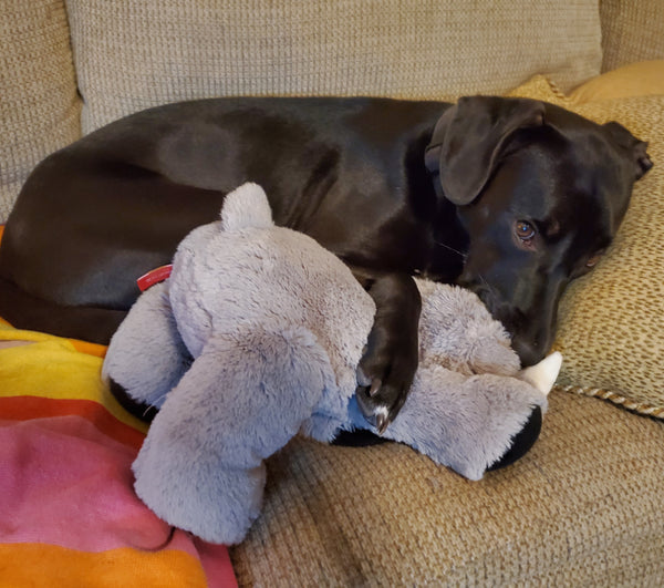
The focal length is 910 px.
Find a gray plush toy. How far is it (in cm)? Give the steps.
Pixel: (293, 370)
Endpoints: (104, 367), (556, 373)
Size in pixels = √((556 - 104)² + (373 - 367)²) = 452 px
Real size ≈ 38.0 cm
Depth = focal length × real size / size in pixels = 910 × 38.0 / 452 = 76.5 cm
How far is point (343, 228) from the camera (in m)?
1.044
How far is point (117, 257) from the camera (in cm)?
98.8
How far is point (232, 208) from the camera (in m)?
0.797
